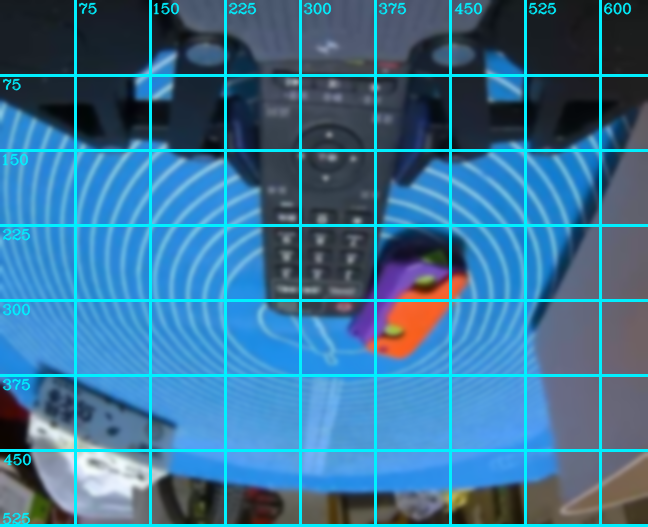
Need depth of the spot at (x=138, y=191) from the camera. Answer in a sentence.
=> I'd estimate 178 millimeters.
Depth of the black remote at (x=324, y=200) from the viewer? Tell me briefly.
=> Roughly 141 millimeters.
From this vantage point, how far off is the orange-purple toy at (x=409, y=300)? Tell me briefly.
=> Approximately 195 millimeters.
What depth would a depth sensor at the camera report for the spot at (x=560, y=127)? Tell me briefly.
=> 78 millimeters, roughly.
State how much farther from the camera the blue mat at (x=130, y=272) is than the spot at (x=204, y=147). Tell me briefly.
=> Roughly 119 millimeters.
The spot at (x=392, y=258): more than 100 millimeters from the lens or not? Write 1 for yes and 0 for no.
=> 1
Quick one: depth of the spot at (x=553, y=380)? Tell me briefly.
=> 190 millimeters or so.
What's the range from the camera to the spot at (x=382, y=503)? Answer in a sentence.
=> It's about 2007 millimeters away.
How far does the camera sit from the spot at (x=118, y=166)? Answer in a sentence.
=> It's about 168 millimeters away.
